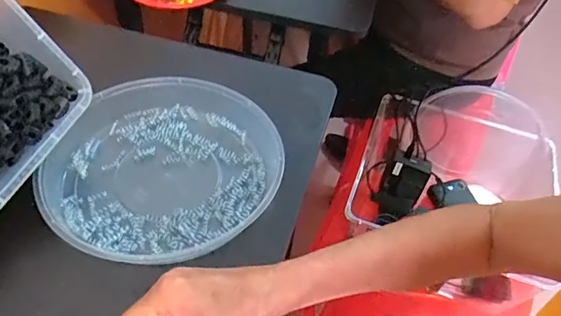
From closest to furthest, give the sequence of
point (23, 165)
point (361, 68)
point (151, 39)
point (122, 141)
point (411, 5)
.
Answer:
point (23, 165) < point (122, 141) < point (151, 39) < point (411, 5) < point (361, 68)

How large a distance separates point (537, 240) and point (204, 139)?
0.34 m

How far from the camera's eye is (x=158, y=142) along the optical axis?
50.8 cm

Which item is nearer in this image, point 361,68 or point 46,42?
point 46,42

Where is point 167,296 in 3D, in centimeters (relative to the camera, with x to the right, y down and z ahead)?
(-7.6, 9.3, 30.9)

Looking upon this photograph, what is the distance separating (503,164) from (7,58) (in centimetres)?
79.1

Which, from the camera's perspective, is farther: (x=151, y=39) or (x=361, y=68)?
(x=361, y=68)

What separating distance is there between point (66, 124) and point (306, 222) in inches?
43.46

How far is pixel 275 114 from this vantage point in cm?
69.7

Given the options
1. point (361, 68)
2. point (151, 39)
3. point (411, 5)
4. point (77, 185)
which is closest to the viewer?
point (77, 185)

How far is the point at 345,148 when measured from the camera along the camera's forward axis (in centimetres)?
157.9

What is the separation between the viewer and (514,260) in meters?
0.37

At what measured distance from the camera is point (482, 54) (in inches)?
35.51

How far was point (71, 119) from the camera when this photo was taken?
17.42 inches

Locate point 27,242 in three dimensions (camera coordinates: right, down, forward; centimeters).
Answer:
(-24.4, 8.1, 43.9)

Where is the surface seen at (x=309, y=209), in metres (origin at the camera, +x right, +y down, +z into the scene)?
(0.093, 0.167, 1.475)

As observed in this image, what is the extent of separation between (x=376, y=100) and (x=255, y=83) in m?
0.47

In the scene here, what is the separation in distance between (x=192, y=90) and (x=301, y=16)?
47.1cm

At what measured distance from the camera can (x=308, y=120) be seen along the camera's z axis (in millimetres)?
684

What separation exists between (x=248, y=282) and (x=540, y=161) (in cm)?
68.5

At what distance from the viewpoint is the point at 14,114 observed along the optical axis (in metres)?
0.41

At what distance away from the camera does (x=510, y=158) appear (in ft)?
2.72

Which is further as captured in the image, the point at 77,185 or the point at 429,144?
the point at 429,144
